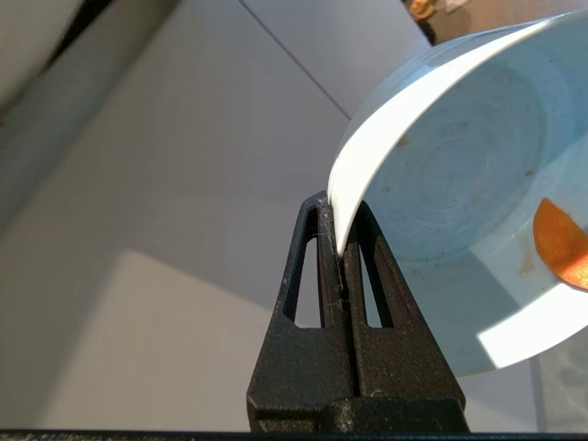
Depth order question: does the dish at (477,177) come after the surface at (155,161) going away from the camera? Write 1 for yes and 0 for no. 0
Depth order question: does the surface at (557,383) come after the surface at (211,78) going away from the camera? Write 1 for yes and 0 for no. 1
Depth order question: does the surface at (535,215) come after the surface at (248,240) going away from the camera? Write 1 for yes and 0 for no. 0
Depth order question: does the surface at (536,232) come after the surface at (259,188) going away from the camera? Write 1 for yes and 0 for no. 0
